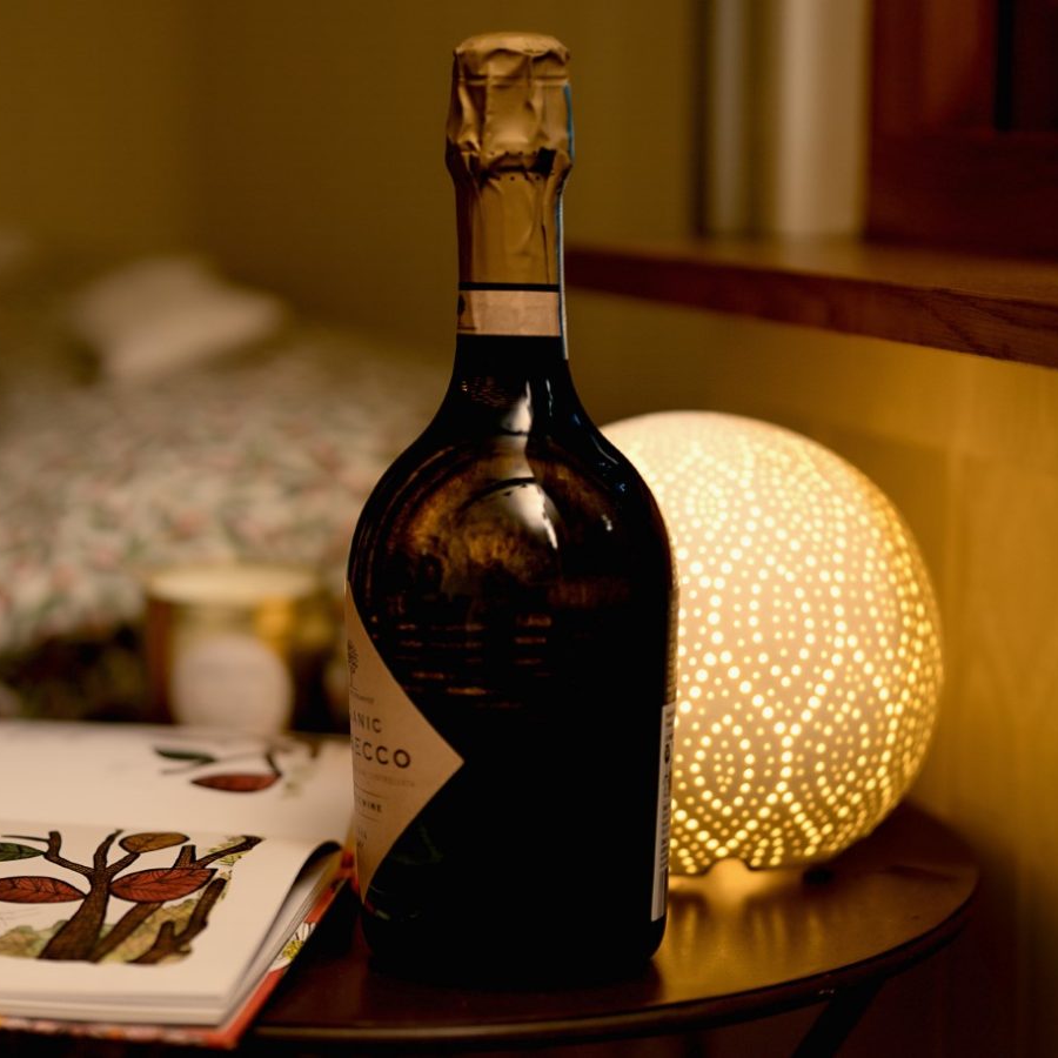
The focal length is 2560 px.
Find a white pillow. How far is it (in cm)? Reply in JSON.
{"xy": [167, 316], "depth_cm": 166.3}
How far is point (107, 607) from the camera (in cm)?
120.7
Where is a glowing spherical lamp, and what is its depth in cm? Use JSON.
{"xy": [787, 638], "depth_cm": 79.6}
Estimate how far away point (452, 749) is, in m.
0.727
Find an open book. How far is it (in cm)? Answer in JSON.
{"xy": [17, 870], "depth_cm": 79.4}
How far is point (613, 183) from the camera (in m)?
1.498
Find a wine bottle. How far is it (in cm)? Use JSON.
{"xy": [511, 607], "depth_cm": 71.9}
